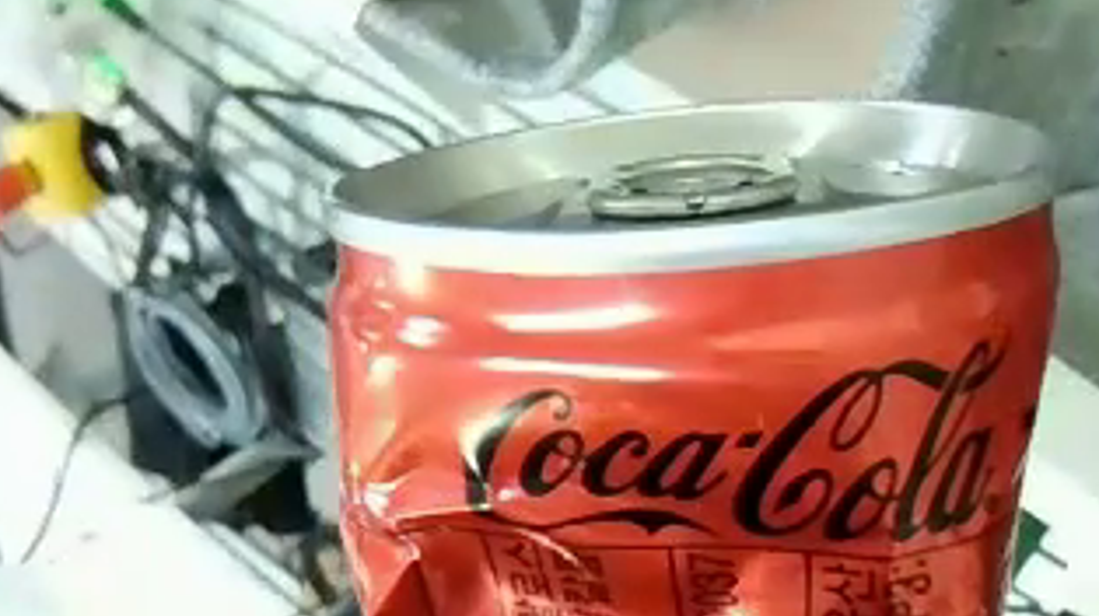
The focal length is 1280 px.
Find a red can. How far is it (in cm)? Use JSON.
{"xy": [687, 372], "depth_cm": 8.6}
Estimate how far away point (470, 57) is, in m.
0.28
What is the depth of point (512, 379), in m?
0.09
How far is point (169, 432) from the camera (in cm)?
95.1
